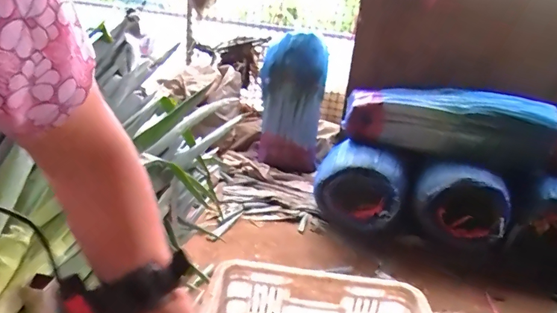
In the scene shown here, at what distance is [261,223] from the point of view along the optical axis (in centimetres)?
134.7

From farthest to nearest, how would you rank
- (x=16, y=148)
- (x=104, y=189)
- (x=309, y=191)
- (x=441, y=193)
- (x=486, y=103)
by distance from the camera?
(x=309, y=191) → (x=486, y=103) → (x=441, y=193) → (x=16, y=148) → (x=104, y=189)

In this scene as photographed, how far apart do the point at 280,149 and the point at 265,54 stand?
0.51 metres

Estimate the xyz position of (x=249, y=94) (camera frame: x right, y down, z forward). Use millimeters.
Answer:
(-152, -322, 2099)

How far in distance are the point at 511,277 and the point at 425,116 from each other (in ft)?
1.81

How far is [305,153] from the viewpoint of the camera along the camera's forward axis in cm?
179.2

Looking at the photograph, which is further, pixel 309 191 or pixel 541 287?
pixel 309 191

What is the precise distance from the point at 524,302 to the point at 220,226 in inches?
35.78

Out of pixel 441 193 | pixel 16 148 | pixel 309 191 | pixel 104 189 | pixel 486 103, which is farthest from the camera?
pixel 309 191

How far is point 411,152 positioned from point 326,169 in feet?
0.96

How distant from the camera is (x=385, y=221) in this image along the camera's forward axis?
48.77 inches

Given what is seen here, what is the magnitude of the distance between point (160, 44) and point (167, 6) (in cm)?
19.8

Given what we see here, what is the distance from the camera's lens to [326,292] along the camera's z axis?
0.70 metres

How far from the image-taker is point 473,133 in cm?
126.6

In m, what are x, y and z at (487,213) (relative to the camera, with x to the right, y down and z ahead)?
(0.556, 0.151, 1.072)

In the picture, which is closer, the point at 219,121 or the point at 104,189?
the point at 104,189

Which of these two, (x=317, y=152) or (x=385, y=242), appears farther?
(x=317, y=152)

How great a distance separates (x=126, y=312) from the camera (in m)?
0.34

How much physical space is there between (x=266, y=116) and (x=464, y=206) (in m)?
1.01

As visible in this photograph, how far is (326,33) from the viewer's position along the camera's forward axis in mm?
1905

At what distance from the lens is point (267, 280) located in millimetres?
691

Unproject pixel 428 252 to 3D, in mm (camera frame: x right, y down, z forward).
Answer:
(445, 284, 1192)

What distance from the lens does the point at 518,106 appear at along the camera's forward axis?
4.016 feet
